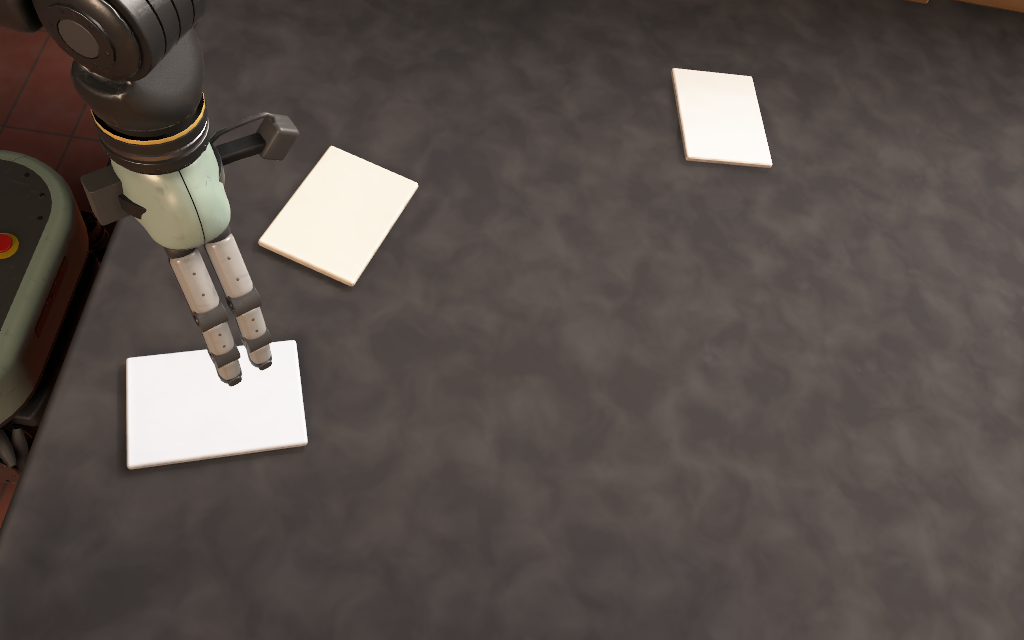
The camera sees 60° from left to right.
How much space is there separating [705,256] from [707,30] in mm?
353

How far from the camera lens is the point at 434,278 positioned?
85.0 centimetres

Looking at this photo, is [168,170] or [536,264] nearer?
[168,170]

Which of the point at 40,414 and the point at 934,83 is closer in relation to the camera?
the point at 934,83

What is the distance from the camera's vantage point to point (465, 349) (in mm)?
815

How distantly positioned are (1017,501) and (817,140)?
17.53 inches

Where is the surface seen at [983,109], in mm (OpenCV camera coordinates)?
(587, -262, 1113)

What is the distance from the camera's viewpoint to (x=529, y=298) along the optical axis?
2.807 ft

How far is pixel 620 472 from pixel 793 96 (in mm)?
552

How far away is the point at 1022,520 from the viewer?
814 mm

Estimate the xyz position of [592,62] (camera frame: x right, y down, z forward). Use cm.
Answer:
(9.4, -30.1, 104.4)

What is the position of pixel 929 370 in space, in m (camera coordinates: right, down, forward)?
(0.414, 0.050, 0.886)

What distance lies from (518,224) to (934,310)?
0.442 m

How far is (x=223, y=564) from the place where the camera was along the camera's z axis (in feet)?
2.239

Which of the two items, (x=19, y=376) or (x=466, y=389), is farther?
(x=19, y=376)

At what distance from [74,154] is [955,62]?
5.149 feet

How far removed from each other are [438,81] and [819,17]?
52.5 cm

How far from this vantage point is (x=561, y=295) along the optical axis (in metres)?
0.863

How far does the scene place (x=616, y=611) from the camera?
2.333 feet

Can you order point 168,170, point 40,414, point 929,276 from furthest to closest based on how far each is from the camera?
1. point 40,414
2. point 929,276
3. point 168,170

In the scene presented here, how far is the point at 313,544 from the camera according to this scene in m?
0.701

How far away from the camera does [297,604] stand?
26.60 inches

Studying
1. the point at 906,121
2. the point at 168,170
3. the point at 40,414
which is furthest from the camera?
the point at 40,414
